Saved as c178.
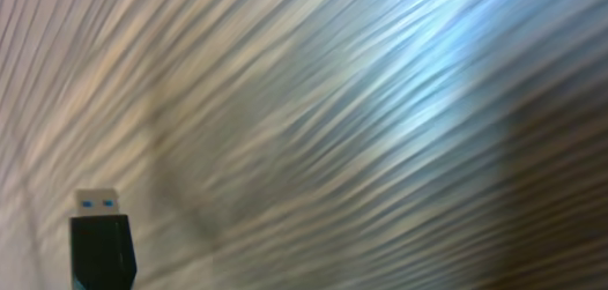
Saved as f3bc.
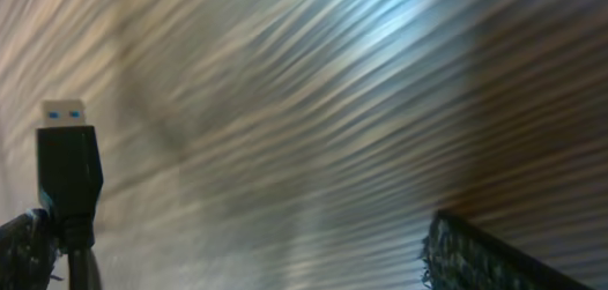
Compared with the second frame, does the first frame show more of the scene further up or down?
Up
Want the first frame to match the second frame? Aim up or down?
Down
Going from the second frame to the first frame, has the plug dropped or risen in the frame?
Dropped
